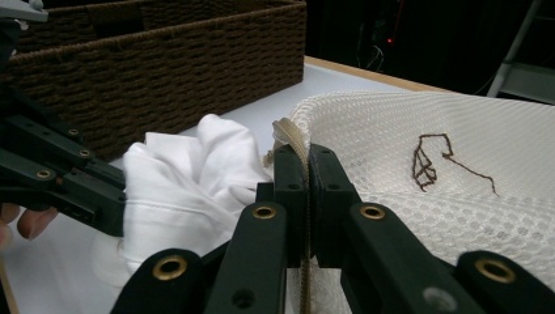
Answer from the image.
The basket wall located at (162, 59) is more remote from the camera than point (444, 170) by 2 in.
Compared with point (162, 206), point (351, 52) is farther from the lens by 56 in.
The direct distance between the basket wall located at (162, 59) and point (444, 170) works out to 12 in.
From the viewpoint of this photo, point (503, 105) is 10 in away.
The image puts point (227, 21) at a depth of 13 in.
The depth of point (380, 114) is 9 in.
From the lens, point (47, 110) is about 7 in away.
